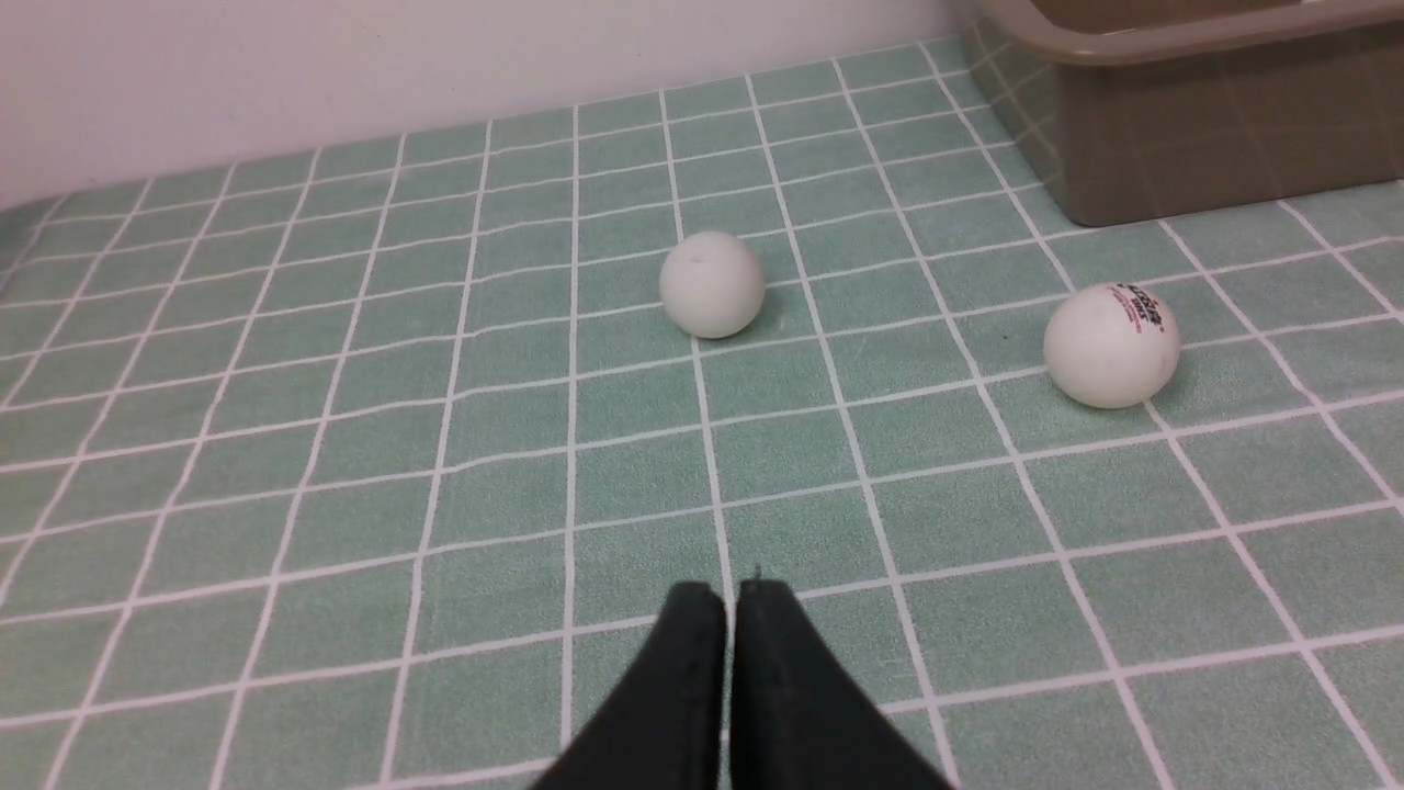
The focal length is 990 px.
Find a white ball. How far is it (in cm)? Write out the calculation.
Pixel: (1113, 330)
Edges: (1111, 283), (1111, 408)
Apparent size = 408 - 283 = 125 px
True size ~ 4.0 cm
Depth = focal length * true size / apparent size = 990 * 4.0 / 125 = 31.7 cm
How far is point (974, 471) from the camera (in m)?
0.313
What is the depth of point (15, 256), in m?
0.516
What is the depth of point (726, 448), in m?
0.335
